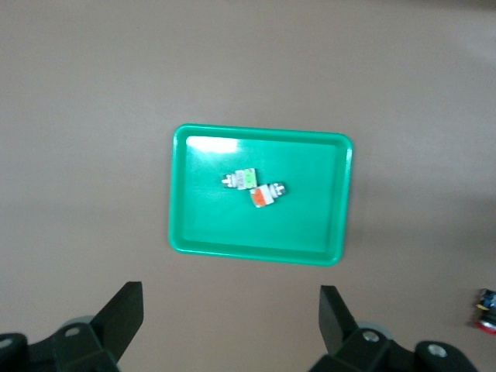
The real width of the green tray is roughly 34.0 cm.
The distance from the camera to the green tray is 60.7 cm.
